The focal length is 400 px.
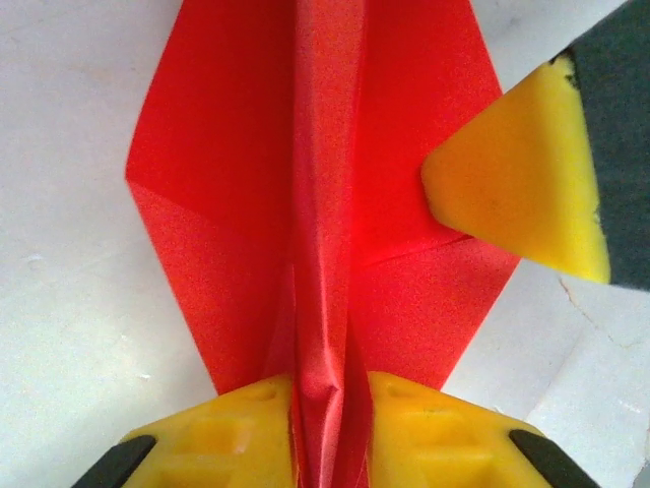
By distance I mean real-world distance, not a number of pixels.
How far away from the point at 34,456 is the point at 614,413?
0.231 m

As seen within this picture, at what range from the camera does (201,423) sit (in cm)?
7.1

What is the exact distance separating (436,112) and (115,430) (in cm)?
12.4

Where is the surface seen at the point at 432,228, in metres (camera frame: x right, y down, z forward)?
(0.033, -0.005, 0.123)

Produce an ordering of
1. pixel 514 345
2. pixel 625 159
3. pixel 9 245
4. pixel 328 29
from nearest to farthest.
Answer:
pixel 625 159 < pixel 9 245 < pixel 328 29 < pixel 514 345

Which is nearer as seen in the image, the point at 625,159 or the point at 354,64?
the point at 625,159

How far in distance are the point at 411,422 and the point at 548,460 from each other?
21mm

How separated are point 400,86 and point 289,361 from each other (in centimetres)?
8.5

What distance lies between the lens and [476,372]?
0.483 feet

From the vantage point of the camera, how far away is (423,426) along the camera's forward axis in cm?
7.2

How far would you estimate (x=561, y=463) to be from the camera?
0.185 ft

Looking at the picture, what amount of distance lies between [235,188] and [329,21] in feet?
0.170

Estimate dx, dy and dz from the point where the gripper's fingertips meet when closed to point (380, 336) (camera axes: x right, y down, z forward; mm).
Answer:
(15, -7, 25)

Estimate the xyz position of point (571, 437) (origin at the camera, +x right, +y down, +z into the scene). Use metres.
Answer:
(0.109, 0.086, 0.175)

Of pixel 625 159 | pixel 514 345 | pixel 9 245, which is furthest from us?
pixel 514 345

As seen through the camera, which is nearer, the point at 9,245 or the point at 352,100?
the point at 9,245

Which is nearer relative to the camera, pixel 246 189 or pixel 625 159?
pixel 625 159

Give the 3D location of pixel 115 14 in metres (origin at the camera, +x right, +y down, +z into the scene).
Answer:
(-0.048, -0.052, 0.090)

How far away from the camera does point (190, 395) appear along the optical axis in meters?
0.102

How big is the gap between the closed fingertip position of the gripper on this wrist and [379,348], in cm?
2.9

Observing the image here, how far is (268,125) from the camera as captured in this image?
0.336ft

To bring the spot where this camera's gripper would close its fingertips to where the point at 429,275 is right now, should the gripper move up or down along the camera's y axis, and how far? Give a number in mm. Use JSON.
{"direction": "up", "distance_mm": 25}

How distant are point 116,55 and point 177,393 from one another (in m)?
0.082

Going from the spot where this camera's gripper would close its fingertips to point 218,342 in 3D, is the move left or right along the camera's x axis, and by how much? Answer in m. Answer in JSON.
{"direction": "left", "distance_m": 0.029}

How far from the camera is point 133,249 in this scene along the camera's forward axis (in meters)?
0.094

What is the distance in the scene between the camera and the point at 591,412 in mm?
182

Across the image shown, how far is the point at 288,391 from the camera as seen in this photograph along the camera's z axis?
0.080 meters
